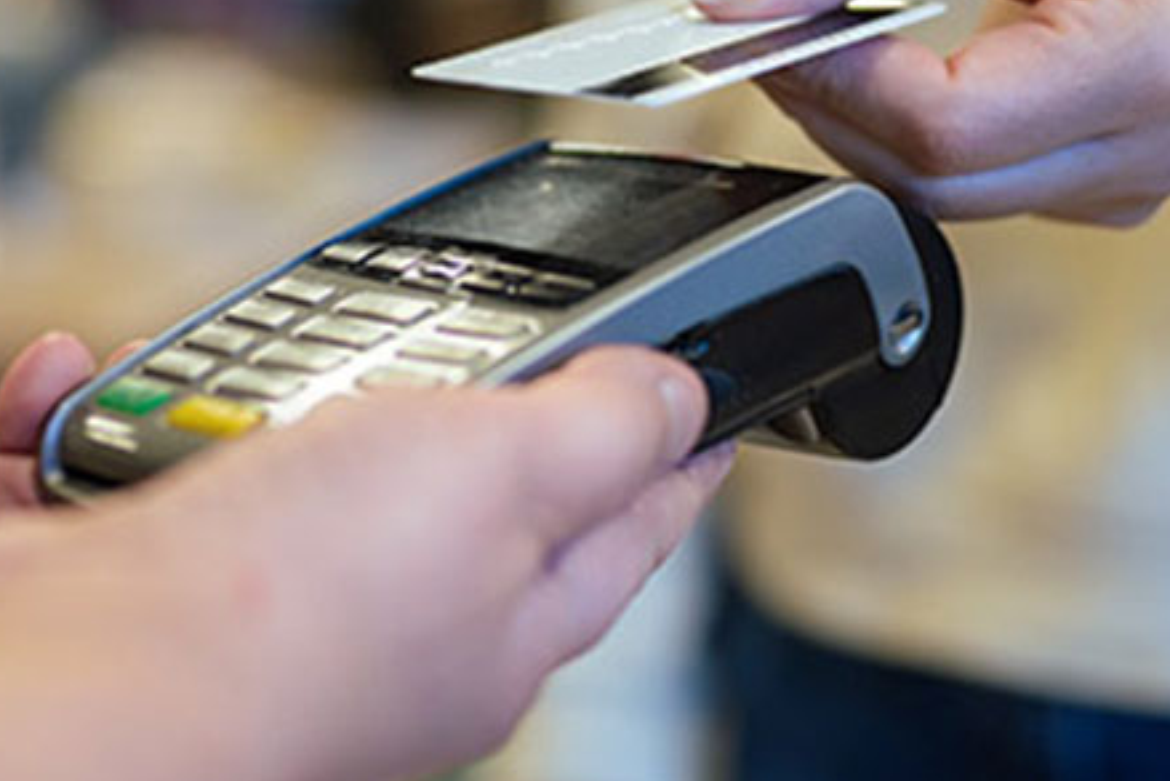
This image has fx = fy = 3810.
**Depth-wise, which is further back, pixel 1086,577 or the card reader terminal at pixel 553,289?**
Looks like pixel 1086,577.

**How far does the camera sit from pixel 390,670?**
19.4 inches or so.

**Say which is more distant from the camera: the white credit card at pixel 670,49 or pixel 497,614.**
The white credit card at pixel 670,49, it's more distant.

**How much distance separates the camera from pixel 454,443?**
Its depth is about 20.0 inches.

